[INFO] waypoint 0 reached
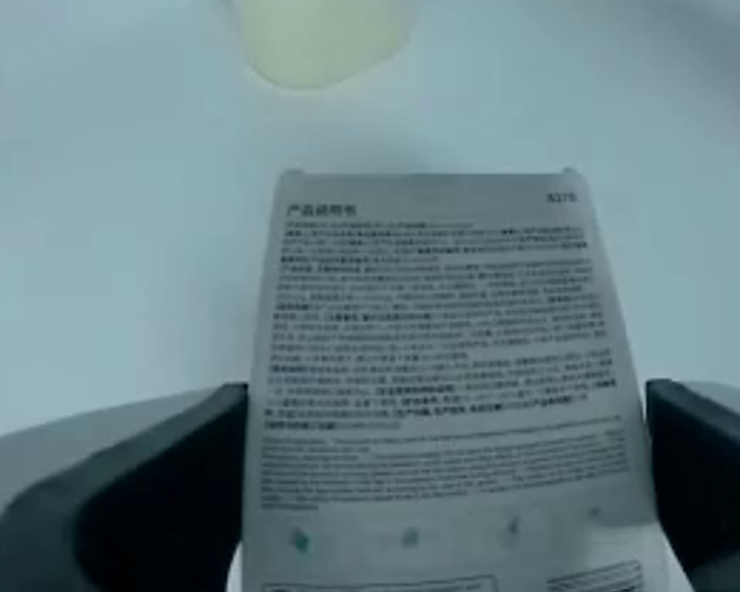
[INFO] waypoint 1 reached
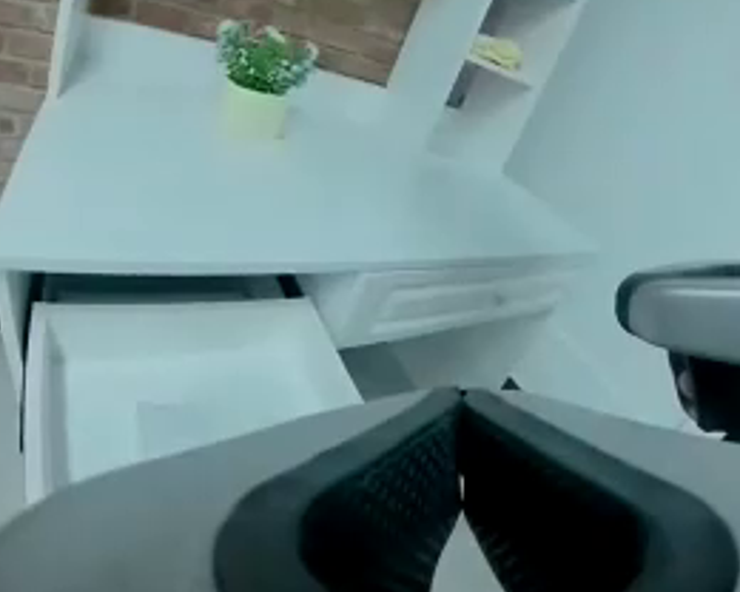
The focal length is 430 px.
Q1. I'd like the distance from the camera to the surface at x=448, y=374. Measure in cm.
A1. roughly 132.0 centimetres

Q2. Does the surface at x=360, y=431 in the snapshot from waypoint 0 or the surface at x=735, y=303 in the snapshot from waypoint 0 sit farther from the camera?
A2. the surface at x=735, y=303 in the snapshot from waypoint 0

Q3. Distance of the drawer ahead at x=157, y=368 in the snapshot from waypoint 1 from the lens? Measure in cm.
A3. roughly 55.6 centimetres

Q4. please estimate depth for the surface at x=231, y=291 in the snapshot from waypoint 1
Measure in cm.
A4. roughly 65.9 centimetres

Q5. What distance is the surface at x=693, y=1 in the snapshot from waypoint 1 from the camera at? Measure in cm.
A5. roughly 75.6 centimetres

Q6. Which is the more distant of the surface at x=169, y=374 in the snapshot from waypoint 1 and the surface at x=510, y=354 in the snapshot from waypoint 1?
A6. the surface at x=510, y=354 in the snapshot from waypoint 1

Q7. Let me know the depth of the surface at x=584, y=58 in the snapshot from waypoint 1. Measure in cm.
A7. roughly 104.7 centimetres

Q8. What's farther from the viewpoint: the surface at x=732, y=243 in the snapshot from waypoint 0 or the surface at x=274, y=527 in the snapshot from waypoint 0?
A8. the surface at x=732, y=243 in the snapshot from waypoint 0

